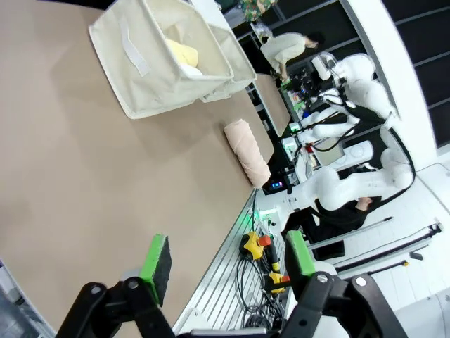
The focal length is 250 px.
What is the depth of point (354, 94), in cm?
76.7
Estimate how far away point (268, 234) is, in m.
1.116
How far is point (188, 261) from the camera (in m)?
0.425
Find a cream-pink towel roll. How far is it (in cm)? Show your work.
Pixel: (238, 132)
Edge pixels: (233, 122), (262, 185)
Span in pixels = √((262 − 233)² + (185 − 122)²) = 69 px
Actual span ≈ 21.4 cm
Distance = focal length × actual span / span in pixels = 250 × 21.4 / 69 = 77.5 cm
